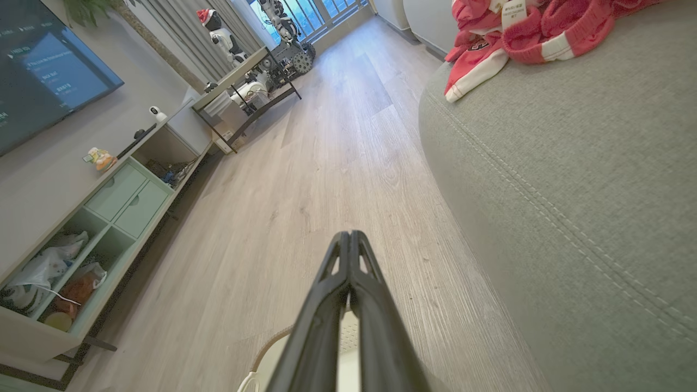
Less than 0.3 m from the camera: is that where the spot at pixel x=471, y=295 is? Write 1 for yes and 0 for no.
=> 0
The screen at x=44, y=71 vs the spot at pixel x=411, y=84: is the first one nearer the camera? Write 1 for yes and 0 for no.
=> 0
Less than 1.3 m between the lens and the spot at pixel x=392, y=44? Write 1 for yes and 0 for no.
=> 0
what is distance between the spot at pixel x=293, y=218 and the screen at x=44, y=71
Round it.
=> around 2.1 m
What distance is the spot at pixel x=293, y=218 from the camera at? Round it.
=> around 1.1 m
Is the spot at pixel x=462, y=43 at less than 0.75 m from the camera? Write 1 for yes and 0 for no.
=> 1
